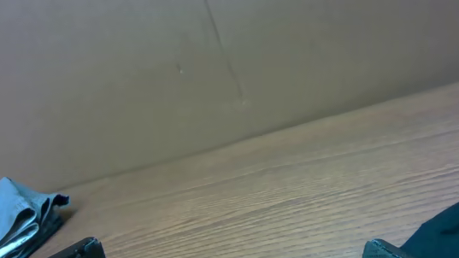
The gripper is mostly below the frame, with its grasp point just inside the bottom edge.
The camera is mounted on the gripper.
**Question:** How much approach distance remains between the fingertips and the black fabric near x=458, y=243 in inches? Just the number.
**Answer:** 4.8

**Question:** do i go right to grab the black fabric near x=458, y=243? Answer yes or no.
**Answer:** yes

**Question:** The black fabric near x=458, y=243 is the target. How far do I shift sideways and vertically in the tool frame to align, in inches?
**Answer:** 8.1 right and 4.2 down

